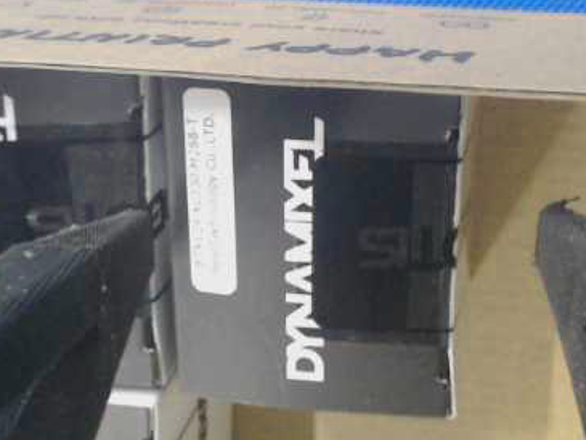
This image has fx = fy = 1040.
**Question:** Which is farther from the spot the photo was taken from, the surface at (484, 55) or the surface at (583, 16)?
**Answer:** The surface at (583, 16)

**Question:** which one closer to camera, the surface at (47, 32) or the surface at (471, 8)?
**Answer:** The surface at (47, 32)

**Question:** depth from camera for the surface at (484, 286)
(in centimeters)
**Answer:** Around 22.5 centimeters

